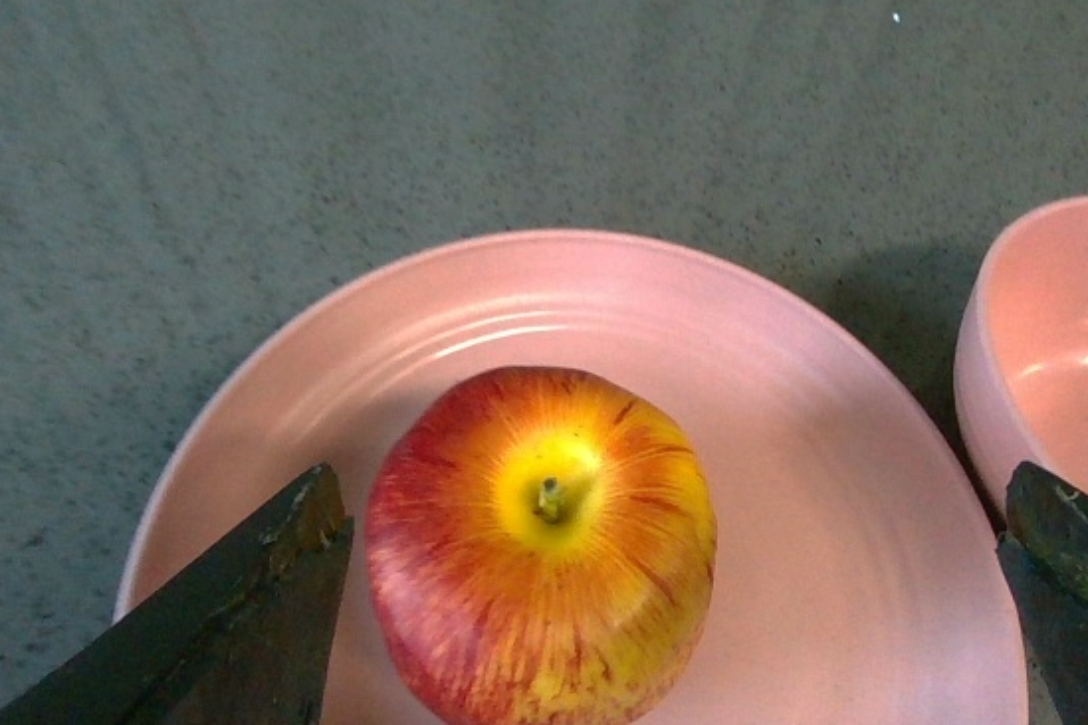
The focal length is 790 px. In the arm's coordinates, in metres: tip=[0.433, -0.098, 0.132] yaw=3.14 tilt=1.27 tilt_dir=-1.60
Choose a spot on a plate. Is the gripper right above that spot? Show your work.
Plate: pixel (829, 517)
Where the gripper would land: (618, 597)
Gap right in the image: about 0.065 m
Gap up in the image: about 0.049 m
Image right, in the arm's axes = (cos(yaw), sin(yaw)) = (cos(3.14), sin(3.14)) = (-1.000, 0.002)
Image up, in the arm's axes = (-sin(yaw), cos(yaw)) = (-0.002, -1.000)
Move = gap right * image right + gap up * image up = 0.065 * (-1.000, 0.002) + 0.049 * (-0.002, -1.000) = (-0.065, -0.049) m
New position = tip + move = (0.433, -0.098) + (-0.065, -0.049) = (0.368, -0.147) m
Distance to move = sqrt((-0.065)^2 + (-0.049)^2) = 0.081 m
Lined up (within 0.02 m)? 0.081 >= 0.02, so no
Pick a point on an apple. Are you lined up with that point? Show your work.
Apple: pixel (544, 555)
Where the gripper would land: (618, 597)
Gap right in the image: about -0.013 m
Gap up in the image: about 0.007 m
Image right, in the arm's axes = (cos(yaw), sin(yaw)) = (cos(3.14), sin(3.14)) = (-1.000, 0.002)
Image up, in the arm's axes = (-sin(yaw), cos(yaw)) = (-0.002, -1.000)
Move = gap right * image right + gap up * image up = -0.013 * (-1.000, 0.002) + 0.007 * (-0.002, -1.000) = (0.013, -0.007) m
New position = tip + move = (0.433, -0.098) + (0.013, -0.007) = (0.446, -0.105) m
Distance to move = sqrt(0.013^2 + (-0.007)^2) = 0.015 m
Lined up (within 0.02 m)? 0.015 < 0.02, so yes
